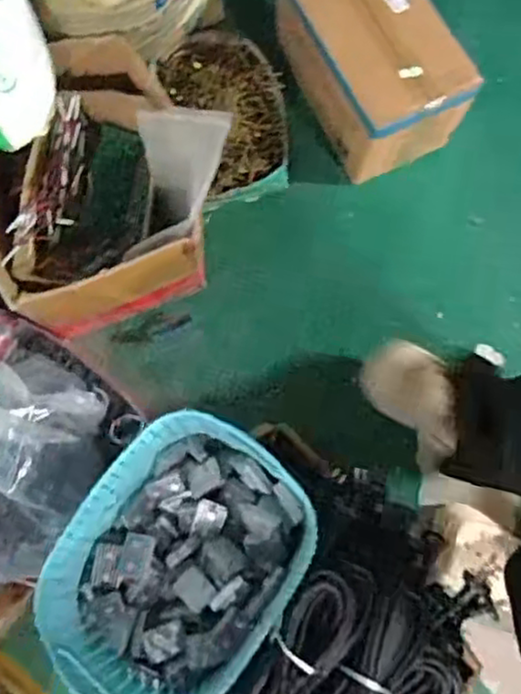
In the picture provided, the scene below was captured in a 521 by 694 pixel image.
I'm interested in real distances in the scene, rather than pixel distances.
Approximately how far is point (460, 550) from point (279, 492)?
1.271ft

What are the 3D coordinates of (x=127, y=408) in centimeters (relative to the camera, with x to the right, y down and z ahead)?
(-21.2, 8.5, 110.5)

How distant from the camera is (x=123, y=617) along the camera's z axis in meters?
0.828

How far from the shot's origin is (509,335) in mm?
1207

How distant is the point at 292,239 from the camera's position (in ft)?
4.004

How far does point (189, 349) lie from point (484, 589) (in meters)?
0.559

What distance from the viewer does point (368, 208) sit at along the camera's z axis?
1.228 m

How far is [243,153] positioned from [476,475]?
2.004 ft

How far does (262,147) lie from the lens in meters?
1.131

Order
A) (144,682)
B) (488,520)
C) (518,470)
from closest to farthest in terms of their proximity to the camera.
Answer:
(144,682), (518,470), (488,520)

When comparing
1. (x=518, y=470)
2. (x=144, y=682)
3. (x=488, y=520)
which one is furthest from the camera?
(x=488, y=520)

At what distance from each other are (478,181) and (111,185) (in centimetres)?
65.8

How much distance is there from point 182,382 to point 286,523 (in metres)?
0.402

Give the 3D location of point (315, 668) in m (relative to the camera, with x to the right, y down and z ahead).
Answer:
(0.053, 0.318, 0.783)

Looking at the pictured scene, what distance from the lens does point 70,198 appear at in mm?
1079

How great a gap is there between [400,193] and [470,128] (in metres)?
0.184

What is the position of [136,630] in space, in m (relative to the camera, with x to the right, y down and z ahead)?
(-0.140, 0.301, 0.827)

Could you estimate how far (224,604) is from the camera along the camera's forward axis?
81.9 cm

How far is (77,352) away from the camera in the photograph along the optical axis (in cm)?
112.3

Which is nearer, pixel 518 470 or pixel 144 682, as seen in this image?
pixel 144 682

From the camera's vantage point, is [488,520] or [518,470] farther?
[488,520]

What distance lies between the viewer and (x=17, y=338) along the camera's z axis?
3.561 ft
